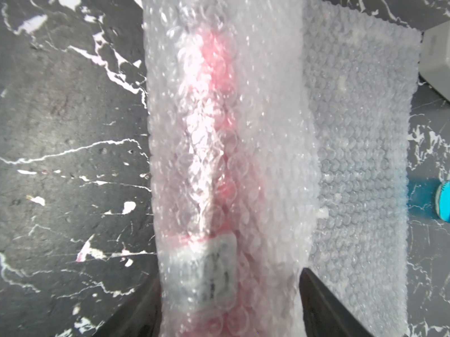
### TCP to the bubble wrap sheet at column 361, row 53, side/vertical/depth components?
It needs 0.121 metres right, 0.101 metres up and 0.146 metres forward.

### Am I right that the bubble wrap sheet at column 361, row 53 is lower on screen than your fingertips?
No.

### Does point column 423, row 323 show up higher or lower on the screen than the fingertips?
In the photo, point column 423, row 323 appears lower than the fingertips.

